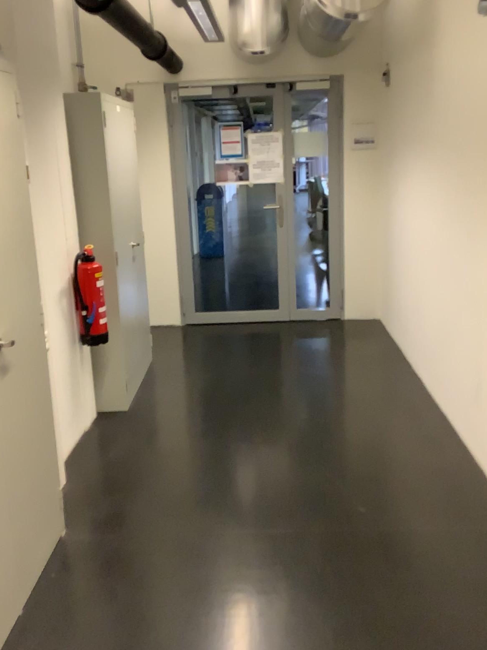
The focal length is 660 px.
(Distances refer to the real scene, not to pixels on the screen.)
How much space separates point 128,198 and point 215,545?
7.09 ft

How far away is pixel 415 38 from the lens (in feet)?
13.3

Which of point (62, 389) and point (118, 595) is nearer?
point (118, 595)

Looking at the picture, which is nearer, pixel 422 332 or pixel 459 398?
pixel 459 398

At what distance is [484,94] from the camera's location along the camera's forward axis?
2.87 metres

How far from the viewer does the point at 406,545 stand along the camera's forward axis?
104 inches

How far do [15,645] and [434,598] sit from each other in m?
1.42

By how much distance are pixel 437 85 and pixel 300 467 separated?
2.20 m

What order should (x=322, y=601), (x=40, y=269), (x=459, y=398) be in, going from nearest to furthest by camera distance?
(x=322, y=601)
(x=40, y=269)
(x=459, y=398)

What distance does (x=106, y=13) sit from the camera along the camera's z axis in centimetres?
279

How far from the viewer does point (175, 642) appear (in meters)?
2.19

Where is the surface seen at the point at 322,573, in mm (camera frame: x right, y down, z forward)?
(291, 917, 2500)

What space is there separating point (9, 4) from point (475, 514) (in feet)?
9.46

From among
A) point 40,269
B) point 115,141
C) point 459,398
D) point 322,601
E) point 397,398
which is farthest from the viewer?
point 397,398

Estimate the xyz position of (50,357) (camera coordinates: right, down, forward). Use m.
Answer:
(-0.98, 0.17, 3.38)

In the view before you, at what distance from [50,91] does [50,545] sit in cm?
227

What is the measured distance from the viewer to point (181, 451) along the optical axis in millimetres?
3529

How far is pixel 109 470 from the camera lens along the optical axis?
3.35 metres

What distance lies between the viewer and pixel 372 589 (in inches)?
94.8

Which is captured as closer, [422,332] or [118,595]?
[118,595]

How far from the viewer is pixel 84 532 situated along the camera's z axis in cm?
284

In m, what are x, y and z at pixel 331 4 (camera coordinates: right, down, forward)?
(0.50, -1.84, 3.70)

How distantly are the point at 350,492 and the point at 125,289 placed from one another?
1809mm
